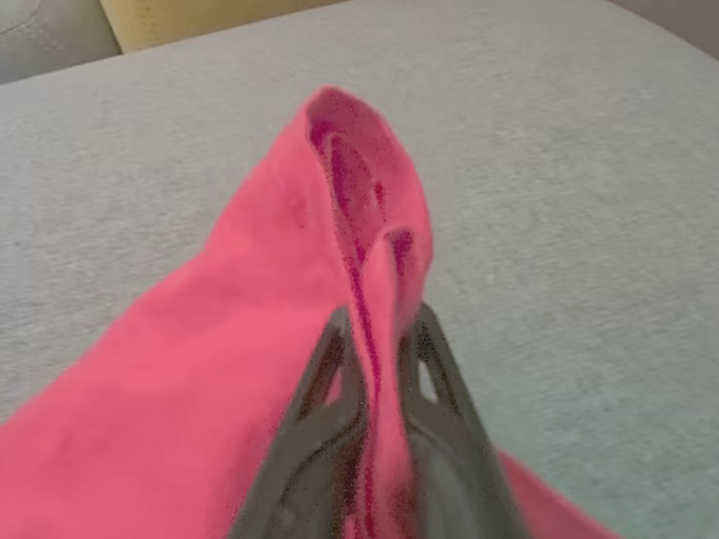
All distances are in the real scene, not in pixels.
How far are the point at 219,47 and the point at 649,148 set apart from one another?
231 mm

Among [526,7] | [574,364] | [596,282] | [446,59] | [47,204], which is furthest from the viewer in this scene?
[526,7]

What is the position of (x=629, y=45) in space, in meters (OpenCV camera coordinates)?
(0.138, -0.115, 0.325)

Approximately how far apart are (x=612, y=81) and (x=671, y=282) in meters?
0.13

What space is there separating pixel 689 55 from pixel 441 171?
16.4 cm

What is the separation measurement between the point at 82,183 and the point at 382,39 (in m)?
0.17

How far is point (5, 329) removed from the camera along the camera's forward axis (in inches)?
8.20

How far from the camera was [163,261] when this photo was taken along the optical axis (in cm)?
22.3

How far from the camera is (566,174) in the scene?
0.24 m

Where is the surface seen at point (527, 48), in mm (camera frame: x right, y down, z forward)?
(84, -110, 319)

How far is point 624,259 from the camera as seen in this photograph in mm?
212

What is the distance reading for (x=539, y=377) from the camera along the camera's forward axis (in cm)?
18.3

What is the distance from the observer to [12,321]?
21.0 cm

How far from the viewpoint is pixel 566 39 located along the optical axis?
32.8 cm

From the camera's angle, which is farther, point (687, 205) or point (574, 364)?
point (687, 205)

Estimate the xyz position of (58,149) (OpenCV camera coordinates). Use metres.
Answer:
(-0.131, -0.052, 0.283)

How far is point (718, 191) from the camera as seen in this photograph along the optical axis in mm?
233

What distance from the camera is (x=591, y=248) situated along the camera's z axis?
216mm

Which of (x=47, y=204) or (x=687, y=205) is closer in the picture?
(x=687, y=205)

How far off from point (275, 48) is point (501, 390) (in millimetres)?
237

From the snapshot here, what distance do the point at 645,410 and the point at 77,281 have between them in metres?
0.18

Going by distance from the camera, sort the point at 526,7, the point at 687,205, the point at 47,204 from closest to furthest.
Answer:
the point at 687,205, the point at 47,204, the point at 526,7

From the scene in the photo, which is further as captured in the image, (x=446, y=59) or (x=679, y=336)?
(x=446, y=59)
